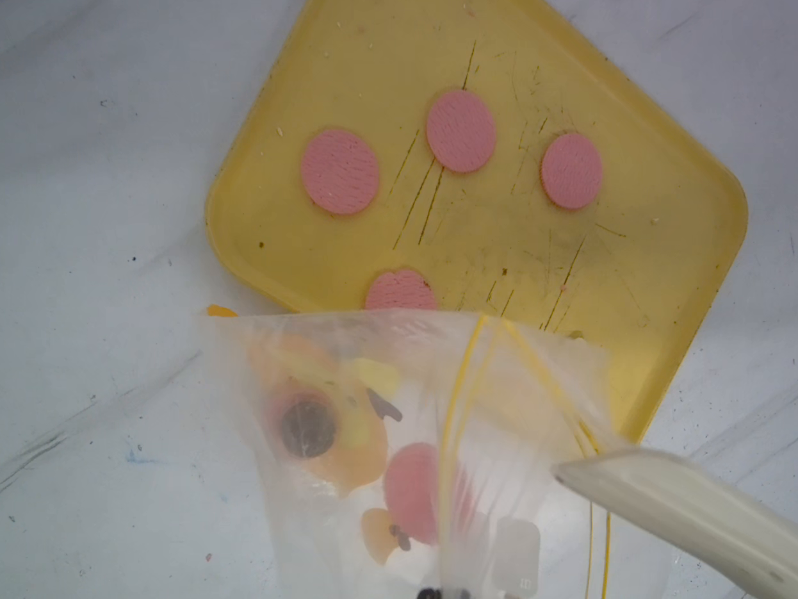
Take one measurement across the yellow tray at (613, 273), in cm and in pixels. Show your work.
Actual span ≈ 31.2 cm
Edge pixels: (269, 75), (711, 299)
Span in pixels = √((711 − 269)² + (299 − 75)²) = 496 px
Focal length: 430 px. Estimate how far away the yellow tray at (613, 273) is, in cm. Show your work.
Distance from the camera = focal length × actual span / span in pixels = 430 × 31.2 / 496 = 27.0 cm
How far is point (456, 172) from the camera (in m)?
0.255
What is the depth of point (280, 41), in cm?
22.7
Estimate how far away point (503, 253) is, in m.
0.271
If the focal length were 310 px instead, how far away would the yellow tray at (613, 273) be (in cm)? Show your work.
Distance from the camera = focal length × actual span / span in pixels = 310 × 31.2 / 496 = 19.5 cm
